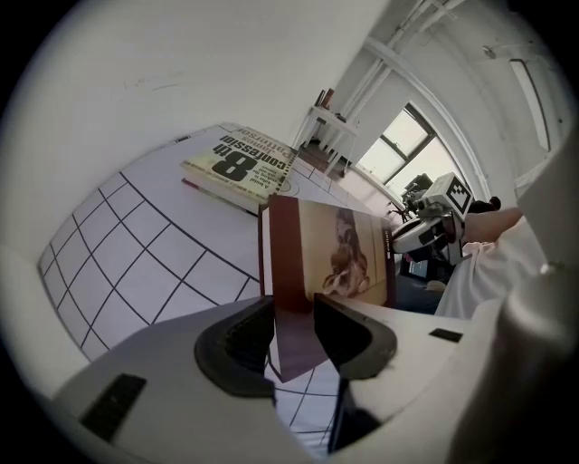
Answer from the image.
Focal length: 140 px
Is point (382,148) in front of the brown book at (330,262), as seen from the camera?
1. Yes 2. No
2
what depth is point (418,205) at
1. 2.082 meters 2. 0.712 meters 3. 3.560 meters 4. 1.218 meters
1
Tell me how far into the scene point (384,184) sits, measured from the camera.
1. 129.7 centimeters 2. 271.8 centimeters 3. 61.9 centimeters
2
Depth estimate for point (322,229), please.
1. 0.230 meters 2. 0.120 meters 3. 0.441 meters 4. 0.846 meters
2
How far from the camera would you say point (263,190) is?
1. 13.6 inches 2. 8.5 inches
2
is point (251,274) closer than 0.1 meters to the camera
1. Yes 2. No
2
